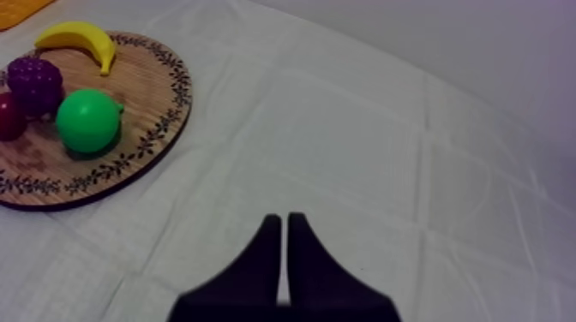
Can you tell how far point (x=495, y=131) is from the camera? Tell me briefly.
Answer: Roughly 0.529 m.
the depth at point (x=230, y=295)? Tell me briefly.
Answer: Close to 0.062 m.
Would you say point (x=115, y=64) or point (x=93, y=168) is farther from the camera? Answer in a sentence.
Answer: It would be point (x=115, y=64).
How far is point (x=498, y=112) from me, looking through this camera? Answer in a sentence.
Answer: It's roughly 0.578 m from the lens.
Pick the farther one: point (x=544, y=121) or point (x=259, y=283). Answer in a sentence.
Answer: Point (x=544, y=121) is farther.
